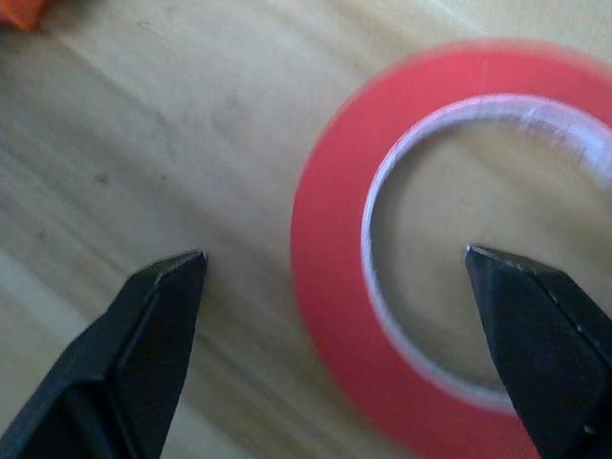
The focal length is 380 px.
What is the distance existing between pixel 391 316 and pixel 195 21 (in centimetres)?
10.6

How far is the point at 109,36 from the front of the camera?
117 mm

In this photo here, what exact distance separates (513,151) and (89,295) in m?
0.126

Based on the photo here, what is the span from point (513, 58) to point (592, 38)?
0.026m

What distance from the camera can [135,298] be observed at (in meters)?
0.069

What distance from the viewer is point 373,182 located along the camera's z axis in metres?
0.101

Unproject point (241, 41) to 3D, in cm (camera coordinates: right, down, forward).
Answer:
(-1.9, -5.7, 11.5)

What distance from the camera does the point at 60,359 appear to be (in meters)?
0.060

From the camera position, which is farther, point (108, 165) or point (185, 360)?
point (108, 165)

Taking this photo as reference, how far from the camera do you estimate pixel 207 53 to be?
11.5 centimetres

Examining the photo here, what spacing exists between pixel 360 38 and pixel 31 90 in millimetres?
103

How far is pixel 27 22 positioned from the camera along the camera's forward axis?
11.5cm

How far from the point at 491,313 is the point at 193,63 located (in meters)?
0.108

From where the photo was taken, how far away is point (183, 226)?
10.7cm

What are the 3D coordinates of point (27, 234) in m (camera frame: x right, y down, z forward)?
(-0.081, 0.002, 0.109)

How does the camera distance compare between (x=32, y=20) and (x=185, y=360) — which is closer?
(x=185, y=360)

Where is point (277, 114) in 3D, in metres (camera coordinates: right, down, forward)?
(-0.007, -0.033, 0.111)

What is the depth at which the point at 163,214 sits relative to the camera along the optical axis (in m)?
0.108

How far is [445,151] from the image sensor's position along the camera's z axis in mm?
104
